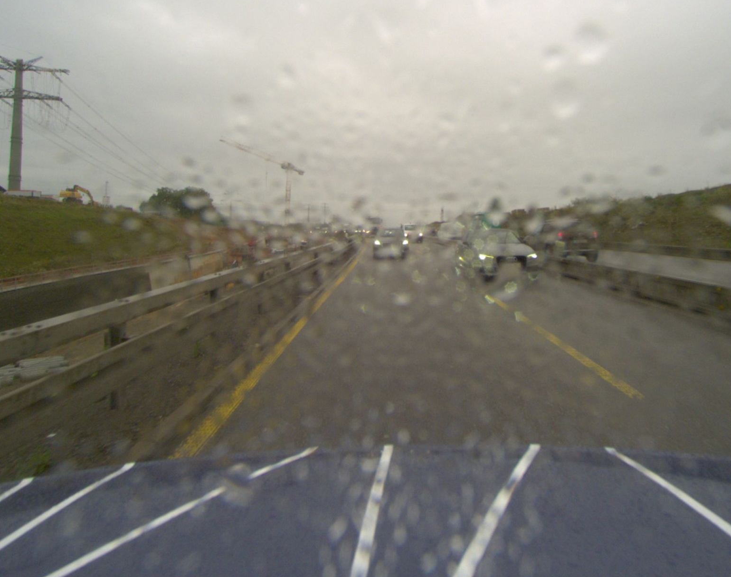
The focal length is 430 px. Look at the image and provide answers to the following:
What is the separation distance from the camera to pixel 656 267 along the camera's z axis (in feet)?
46.5

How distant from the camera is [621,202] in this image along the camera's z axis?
1608 inches

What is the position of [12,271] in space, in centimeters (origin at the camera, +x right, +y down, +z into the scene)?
(-3986, -232, 5203)

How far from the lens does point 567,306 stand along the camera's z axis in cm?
834

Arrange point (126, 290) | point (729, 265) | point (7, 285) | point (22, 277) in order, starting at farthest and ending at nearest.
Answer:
point (126, 290), point (22, 277), point (7, 285), point (729, 265)

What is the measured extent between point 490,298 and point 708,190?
3330 cm

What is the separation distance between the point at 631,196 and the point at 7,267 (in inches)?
2697

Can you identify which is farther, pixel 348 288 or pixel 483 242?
pixel 483 242

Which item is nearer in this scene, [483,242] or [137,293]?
[483,242]

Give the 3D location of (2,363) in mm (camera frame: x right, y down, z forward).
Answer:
(-2117, 417, 2764)

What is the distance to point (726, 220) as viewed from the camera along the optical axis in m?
25.0

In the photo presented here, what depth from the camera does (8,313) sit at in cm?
4806

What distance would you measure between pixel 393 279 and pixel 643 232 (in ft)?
92.5

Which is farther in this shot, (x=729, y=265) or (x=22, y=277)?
(x=22, y=277)

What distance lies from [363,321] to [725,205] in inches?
1224

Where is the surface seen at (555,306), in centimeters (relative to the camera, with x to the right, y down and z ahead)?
(377, 33, 842)

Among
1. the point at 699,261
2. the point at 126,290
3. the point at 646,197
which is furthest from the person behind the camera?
the point at 126,290

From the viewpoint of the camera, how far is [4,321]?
47.5 metres

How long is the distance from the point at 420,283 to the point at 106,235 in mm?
80532

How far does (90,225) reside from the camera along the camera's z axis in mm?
76487

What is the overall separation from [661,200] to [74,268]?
7068 cm

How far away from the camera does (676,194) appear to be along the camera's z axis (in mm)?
33670

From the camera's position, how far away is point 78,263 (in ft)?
208
